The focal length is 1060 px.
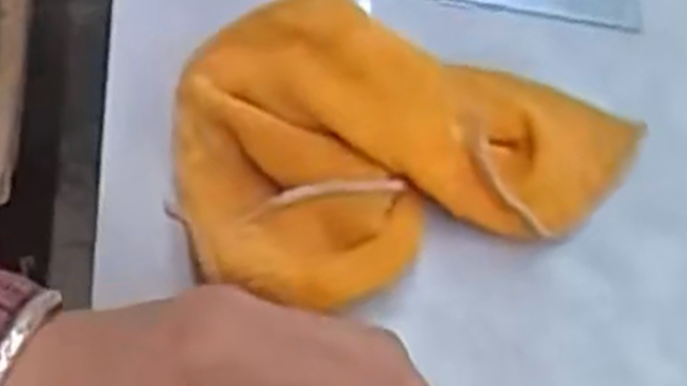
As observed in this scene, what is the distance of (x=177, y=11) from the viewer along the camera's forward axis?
0.41m

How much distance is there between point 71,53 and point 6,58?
1.795 ft

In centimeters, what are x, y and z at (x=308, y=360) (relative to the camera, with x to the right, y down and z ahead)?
(-0.9, 4.5, 28.0)

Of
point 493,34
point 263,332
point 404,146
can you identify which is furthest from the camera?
point 493,34

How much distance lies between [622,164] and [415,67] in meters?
0.08

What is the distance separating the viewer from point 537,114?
36.8 centimetres

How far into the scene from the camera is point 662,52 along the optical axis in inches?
15.62

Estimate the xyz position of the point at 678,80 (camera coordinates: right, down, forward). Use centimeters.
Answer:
(12.4, -4.1, 39.4)

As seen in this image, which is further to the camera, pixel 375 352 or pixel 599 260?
pixel 599 260

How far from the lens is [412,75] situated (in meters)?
0.35

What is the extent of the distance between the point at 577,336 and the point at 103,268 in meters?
0.16

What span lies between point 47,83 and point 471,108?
904 mm

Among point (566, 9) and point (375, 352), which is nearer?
point (375, 352)

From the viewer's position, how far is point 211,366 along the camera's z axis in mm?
273

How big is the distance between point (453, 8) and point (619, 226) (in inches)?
4.04

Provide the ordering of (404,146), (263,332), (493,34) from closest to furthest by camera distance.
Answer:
(263,332), (404,146), (493,34)

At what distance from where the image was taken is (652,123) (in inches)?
15.09

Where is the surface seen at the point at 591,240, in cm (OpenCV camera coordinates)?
(8.5, 1.6, 36.2)

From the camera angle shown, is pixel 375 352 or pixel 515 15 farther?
pixel 515 15

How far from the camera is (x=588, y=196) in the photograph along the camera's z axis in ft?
1.21

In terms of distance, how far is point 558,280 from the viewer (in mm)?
355

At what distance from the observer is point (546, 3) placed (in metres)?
0.40

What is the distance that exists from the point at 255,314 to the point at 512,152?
123mm
